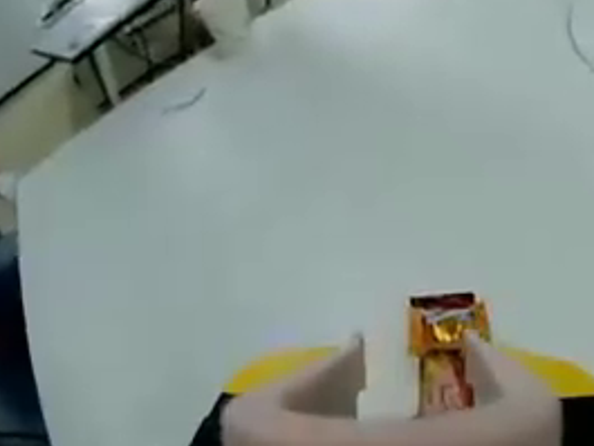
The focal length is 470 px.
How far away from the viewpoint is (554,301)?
0.782 feet

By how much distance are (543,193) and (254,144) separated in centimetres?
27.0

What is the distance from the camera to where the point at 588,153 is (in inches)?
11.49

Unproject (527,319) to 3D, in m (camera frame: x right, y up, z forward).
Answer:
(0.125, -0.059, 0.240)

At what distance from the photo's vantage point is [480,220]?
29.6cm

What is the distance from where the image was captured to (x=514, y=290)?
255 millimetres

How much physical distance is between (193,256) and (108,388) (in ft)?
0.421

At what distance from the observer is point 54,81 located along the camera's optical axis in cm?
354.4

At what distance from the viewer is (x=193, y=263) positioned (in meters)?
0.373

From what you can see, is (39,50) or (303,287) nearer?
(303,287)

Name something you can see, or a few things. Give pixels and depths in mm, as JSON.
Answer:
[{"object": "bar", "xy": [447, 355], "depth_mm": 219}]

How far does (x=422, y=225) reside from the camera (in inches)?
12.34

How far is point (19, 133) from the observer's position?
120.45 inches

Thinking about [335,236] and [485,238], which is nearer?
[485,238]

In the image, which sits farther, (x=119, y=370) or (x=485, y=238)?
(x=119, y=370)

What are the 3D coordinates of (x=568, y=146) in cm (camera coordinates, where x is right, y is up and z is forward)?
(19.8, 5.2, 30.4)

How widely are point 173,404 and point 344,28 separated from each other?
47.6 cm
